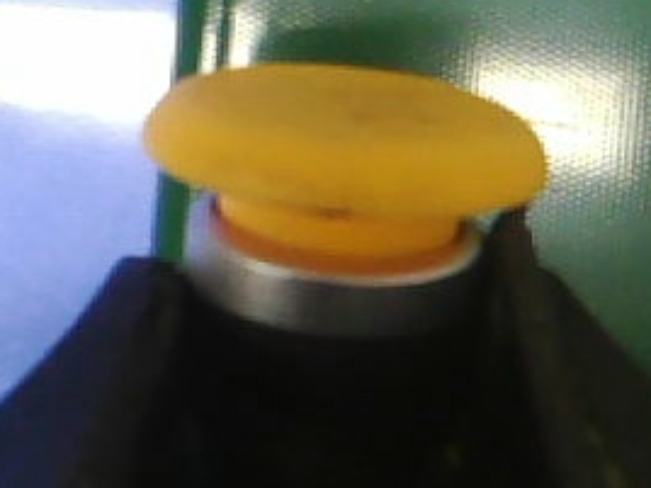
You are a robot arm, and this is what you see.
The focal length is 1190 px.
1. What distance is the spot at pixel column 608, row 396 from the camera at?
3.8 inches
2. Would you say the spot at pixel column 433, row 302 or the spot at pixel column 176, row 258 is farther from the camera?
the spot at pixel column 176, row 258
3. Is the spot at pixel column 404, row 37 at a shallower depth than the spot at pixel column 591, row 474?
no
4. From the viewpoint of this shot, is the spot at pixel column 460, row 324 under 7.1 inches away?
yes
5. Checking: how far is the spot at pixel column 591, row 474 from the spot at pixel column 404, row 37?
3.8 inches
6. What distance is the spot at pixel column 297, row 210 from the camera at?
4.5 inches
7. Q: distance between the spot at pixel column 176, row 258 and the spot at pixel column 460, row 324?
2.9 inches
